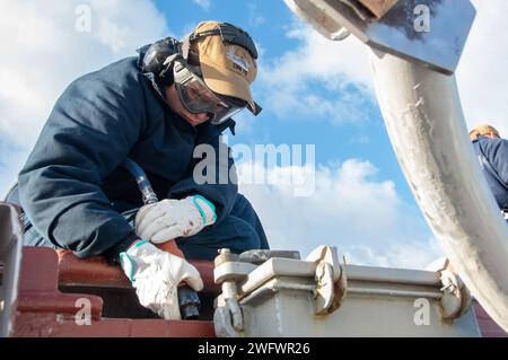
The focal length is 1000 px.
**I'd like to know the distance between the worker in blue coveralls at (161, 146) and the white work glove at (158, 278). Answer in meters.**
0.683 m.

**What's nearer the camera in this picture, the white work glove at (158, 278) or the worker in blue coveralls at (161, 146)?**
The white work glove.

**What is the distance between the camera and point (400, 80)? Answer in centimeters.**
162.6 cm.

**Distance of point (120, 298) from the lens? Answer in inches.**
103.3 in.

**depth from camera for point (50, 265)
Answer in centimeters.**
213.5 cm.

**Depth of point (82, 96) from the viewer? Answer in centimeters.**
292.0 cm.

